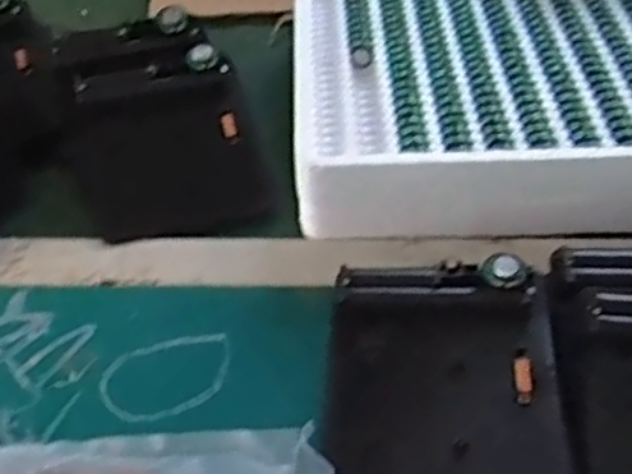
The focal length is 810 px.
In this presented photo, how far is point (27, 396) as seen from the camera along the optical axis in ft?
1.371

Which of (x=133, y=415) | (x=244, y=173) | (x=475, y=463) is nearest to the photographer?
(x=475, y=463)

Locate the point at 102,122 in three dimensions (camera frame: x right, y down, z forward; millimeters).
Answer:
(-143, -77, 545)

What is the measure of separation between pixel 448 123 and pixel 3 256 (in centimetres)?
28.4

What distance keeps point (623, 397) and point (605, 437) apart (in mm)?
21

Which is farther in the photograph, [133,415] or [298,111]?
[298,111]

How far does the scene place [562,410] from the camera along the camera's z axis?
38.3cm

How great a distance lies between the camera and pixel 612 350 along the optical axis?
0.391 meters

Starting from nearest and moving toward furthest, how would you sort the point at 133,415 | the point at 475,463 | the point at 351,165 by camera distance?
the point at 475,463 < the point at 133,415 < the point at 351,165

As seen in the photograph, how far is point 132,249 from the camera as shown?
49.3 centimetres

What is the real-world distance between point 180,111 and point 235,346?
7.71 inches

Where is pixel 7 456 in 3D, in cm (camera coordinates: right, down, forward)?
(-14.4, 10.2, 37.7)

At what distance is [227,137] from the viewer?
1.769 feet

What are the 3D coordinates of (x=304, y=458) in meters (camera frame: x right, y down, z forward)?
(-0.005, 0.100, 0.365)

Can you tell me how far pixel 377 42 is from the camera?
573 mm

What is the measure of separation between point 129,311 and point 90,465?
0.109 m

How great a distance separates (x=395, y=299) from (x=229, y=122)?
193 millimetres

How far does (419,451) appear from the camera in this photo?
0.368 metres

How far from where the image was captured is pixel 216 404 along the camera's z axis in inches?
16.03

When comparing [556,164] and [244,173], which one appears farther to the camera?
[244,173]

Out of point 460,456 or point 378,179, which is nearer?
point 460,456

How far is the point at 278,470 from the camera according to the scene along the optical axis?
1.190 feet

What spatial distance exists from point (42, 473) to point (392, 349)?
173mm
